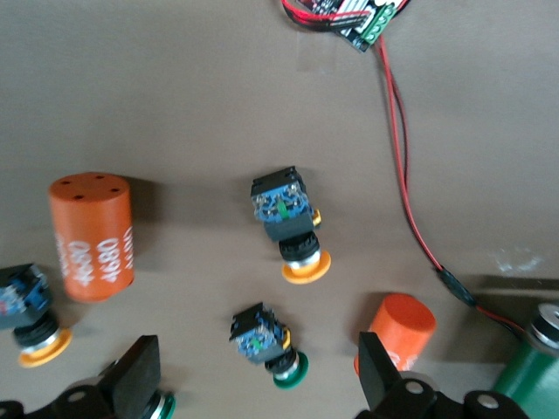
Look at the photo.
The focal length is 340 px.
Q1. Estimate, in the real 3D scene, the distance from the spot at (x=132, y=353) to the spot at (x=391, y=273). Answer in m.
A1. About 0.223 m

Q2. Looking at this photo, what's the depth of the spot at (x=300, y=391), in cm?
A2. About 36.6 cm

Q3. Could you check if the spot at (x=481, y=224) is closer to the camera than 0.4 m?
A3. Yes

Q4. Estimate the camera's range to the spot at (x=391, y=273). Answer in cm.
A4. About 29.3 cm

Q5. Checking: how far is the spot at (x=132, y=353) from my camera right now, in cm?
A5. About 13.0 cm

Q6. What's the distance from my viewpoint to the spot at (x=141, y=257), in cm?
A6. About 27.3 cm

